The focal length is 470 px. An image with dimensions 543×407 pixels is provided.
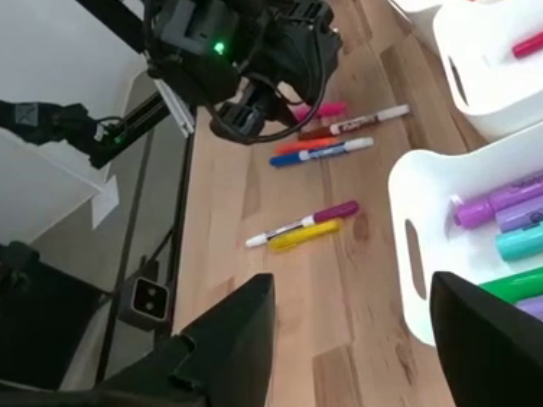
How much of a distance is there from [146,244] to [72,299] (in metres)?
0.412

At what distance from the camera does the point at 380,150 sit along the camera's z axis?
17.58 inches

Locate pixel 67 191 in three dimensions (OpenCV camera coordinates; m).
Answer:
(-1.282, -0.077, 3.085)

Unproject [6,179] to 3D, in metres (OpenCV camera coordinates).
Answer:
(-1.568, -0.141, 2.929)

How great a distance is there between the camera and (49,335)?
217.2 cm

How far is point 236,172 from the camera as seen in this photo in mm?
600

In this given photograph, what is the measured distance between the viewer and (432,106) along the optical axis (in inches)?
16.98

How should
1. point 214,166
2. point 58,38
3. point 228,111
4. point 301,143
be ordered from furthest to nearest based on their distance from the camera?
point 58,38
point 214,166
point 301,143
point 228,111

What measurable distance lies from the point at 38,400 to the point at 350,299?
14.18 inches

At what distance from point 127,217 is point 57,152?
68.4 centimetres

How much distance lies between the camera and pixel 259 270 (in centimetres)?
47.5

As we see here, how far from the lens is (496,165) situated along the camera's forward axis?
0.306m

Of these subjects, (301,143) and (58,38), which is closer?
(301,143)

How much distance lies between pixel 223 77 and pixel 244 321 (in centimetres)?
33.7

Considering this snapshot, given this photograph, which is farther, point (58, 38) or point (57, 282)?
point (58, 38)

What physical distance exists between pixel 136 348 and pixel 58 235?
1527 millimetres

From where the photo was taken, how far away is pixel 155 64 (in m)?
0.377

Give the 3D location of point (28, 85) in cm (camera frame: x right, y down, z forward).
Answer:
(-136.7, -66.5, 277.8)

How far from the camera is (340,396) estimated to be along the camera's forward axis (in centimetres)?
34.3

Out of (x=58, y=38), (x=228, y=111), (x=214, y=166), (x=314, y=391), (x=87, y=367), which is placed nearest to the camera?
(x=314, y=391)

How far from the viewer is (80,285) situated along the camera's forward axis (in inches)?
91.17

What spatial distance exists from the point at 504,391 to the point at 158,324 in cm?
48.3

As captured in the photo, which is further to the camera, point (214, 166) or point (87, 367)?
point (87, 367)
